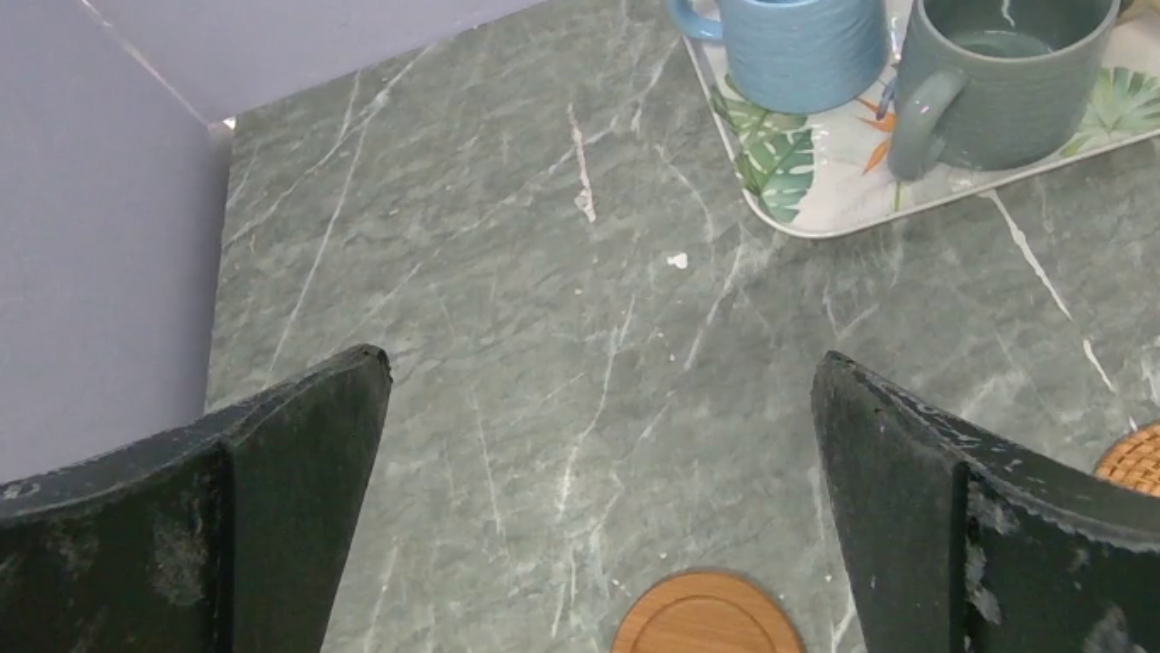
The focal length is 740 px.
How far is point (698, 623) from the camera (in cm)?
33.8
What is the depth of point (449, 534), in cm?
39.4
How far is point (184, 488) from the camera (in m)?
0.08
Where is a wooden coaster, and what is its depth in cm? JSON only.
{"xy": [705, 626], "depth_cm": 33.6}
